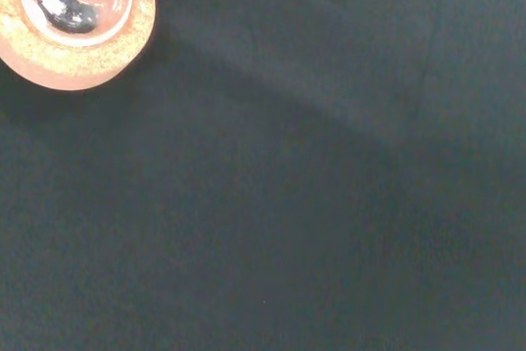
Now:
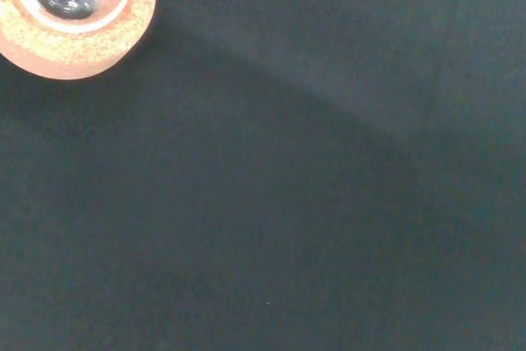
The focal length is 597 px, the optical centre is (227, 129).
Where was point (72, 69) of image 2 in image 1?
[78, 80]
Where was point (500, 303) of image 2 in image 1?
[485, 300]
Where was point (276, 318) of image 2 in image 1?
[272, 316]
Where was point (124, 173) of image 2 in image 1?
[126, 178]
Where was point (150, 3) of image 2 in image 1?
[150, 17]
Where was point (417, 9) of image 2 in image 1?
[403, 19]
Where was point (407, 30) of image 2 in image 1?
[394, 40]
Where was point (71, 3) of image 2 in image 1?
[75, 18]
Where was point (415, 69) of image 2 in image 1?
[402, 76]
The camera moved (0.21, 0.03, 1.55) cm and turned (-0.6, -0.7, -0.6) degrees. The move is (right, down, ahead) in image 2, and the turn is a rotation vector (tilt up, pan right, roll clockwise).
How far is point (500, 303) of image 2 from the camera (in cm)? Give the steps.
Same point in image 1: (485, 300)
Lens distortion: small
Without the rotation = (485, 300) rotated by (0.6, 0.7, 0.6) degrees = (491, 297)
Shift in x = 491 - 500 = -9 px, too small to triangulate
Depth ≈ 37.4 cm
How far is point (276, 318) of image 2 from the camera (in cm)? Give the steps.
Same point in image 1: (272, 316)
Lens distortion: small
Without the rotation = (272, 316) rotated by (0.6, 0.7, 0.6) degrees = (277, 310)
Shift in y = 310 - 318 = -8 px, too small to triangulate
Depth ≈ 31.2 cm
